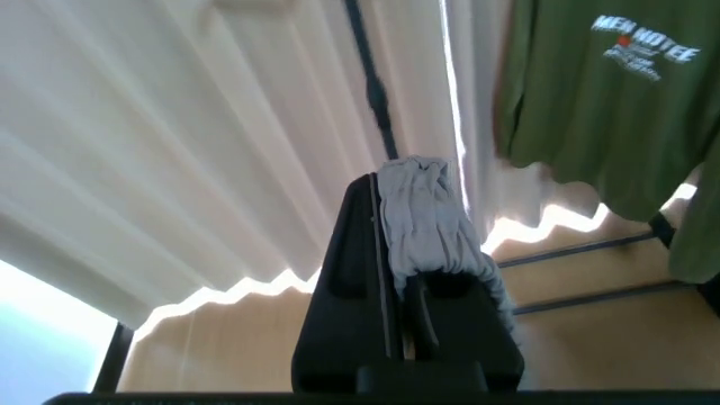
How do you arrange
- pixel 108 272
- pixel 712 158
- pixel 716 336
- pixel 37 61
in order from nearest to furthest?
pixel 712 158, pixel 37 61, pixel 716 336, pixel 108 272

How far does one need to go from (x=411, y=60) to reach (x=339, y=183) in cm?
41.5

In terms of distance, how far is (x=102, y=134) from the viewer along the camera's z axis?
2.873 feet

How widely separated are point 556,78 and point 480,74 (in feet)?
0.508

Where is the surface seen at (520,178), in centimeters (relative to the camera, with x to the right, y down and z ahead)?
(49.3, -7.1, 108.8)

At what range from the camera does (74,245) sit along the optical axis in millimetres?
1173

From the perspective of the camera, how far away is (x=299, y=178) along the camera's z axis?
1.019 meters

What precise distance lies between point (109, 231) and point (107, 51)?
2.062 ft

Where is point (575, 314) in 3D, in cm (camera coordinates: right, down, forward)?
(65.8, 33.3, 108.3)

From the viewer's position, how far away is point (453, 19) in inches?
27.51

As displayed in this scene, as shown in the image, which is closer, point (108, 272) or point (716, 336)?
point (716, 336)

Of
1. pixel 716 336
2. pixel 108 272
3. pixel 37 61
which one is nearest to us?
pixel 37 61

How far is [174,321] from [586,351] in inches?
58.57

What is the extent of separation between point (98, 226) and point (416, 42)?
105.0cm

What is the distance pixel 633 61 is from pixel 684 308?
2.665ft

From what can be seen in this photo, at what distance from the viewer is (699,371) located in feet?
3.018

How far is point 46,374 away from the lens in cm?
120.5

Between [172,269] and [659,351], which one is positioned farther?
[172,269]

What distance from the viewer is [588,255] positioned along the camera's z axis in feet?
3.853

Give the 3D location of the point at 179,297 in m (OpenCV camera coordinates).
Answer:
(-0.700, 0.384, 1.486)

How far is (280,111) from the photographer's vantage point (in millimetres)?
844

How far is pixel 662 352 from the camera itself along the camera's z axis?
0.964 meters
